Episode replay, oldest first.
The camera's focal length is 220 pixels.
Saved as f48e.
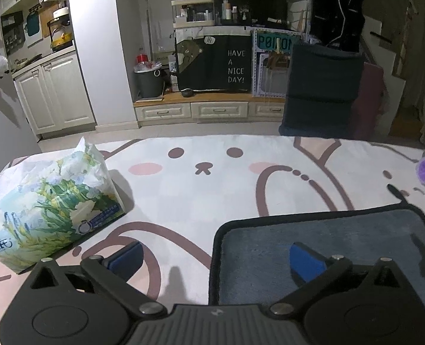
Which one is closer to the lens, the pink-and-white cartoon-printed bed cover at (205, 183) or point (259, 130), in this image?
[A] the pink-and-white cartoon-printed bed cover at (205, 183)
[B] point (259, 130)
[A]
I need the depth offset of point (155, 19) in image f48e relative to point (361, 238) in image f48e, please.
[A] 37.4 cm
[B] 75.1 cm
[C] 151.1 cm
[C]
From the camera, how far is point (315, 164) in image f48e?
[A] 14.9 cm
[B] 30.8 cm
[B]
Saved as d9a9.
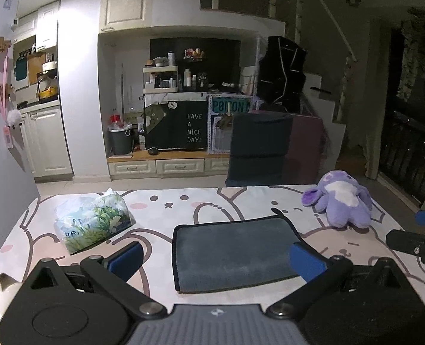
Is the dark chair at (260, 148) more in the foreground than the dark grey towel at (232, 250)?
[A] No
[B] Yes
[A]
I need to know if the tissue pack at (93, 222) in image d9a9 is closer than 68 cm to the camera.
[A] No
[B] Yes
[B]
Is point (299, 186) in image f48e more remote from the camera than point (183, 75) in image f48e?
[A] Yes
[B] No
[B]
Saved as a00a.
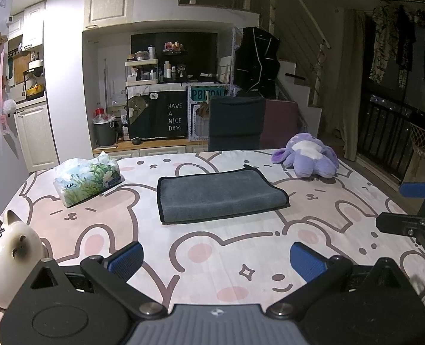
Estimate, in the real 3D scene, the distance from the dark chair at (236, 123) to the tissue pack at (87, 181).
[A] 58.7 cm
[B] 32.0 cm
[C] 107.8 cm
[C]
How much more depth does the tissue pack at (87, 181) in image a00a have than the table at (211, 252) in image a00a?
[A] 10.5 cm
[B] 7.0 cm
[A]
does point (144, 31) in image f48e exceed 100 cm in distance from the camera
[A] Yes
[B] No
[A]
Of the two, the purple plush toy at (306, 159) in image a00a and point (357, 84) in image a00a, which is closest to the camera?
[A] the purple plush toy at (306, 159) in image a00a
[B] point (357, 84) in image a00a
[A]
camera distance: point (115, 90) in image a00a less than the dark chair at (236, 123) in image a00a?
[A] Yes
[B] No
[B]
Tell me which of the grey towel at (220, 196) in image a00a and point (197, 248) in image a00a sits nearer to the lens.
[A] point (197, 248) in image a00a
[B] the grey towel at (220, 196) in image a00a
[A]
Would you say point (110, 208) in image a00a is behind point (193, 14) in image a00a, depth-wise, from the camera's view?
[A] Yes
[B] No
[B]
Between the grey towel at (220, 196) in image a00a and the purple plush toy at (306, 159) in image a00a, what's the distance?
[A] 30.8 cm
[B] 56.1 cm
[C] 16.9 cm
[A]
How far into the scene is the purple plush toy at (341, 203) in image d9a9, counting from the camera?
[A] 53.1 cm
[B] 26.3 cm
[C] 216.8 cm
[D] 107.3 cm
[A]
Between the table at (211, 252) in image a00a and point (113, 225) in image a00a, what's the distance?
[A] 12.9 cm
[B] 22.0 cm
[B]
